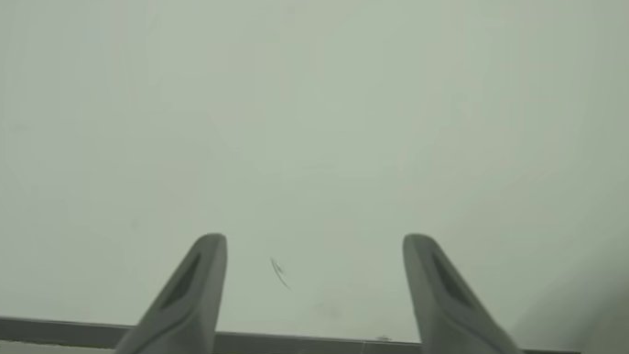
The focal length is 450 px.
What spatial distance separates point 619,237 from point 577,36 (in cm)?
33.4

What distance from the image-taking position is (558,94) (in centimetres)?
55.2

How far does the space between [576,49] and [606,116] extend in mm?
106

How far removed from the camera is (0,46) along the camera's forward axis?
1.639 ft

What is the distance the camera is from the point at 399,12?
1.645 feet

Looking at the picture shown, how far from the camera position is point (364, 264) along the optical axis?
0.67 meters

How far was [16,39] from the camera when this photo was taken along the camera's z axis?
0.50m

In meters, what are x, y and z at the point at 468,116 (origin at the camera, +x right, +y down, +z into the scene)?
(0.196, -0.075, 0.562)

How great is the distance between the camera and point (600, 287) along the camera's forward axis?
2.329ft

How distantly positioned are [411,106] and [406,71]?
4.6cm

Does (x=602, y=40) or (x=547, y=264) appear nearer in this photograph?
(x=602, y=40)

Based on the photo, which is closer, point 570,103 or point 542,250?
point 570,103

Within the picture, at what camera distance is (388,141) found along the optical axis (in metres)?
0.57

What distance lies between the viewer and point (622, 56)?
0.53m

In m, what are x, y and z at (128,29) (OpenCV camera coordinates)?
(-0.203, -0.162, 0.497)

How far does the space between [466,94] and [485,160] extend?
0.10 m

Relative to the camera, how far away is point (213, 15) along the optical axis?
1.622 feet

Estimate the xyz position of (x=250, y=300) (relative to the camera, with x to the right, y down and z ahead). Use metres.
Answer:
(-0.096, 0.190, 0.688)

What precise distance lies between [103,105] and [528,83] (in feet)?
1.69

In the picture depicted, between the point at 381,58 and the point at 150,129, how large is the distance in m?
0.29

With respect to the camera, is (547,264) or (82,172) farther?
(547,264)
